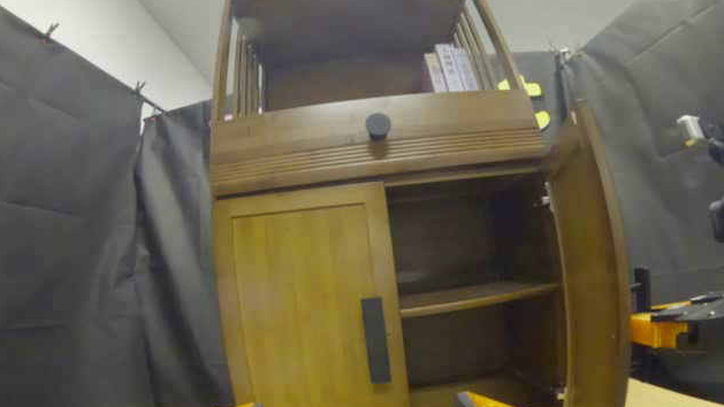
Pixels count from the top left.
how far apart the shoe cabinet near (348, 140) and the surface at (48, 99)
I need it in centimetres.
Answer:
About 124.8 cm apart.
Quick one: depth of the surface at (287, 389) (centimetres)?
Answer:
Depth: 56.8 cm.
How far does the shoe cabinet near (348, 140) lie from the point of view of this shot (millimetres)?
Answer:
About 648 mm from the camera.
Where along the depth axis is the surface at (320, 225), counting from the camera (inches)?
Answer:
I'd estimate 24.6 in.
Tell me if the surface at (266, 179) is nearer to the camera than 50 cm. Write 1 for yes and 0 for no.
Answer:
0
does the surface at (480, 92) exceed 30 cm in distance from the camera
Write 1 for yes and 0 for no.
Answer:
1
